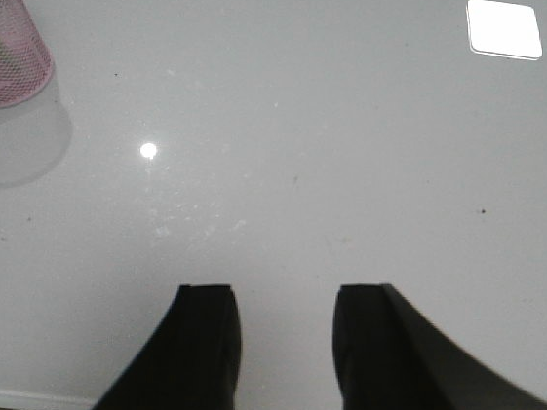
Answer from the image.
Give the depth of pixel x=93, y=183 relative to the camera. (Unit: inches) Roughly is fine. Roughly 15 in from the viewpoint.
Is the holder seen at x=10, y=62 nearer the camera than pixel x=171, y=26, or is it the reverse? The holder seen at x=10, y=62 is closer to the camera.
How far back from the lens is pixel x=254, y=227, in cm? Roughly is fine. It's roughly 36 cm from the lens.
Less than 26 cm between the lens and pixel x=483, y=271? no
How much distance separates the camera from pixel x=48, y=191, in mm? I'd say 364 mm.
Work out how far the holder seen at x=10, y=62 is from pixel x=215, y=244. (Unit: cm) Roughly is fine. It's about 21 cm.
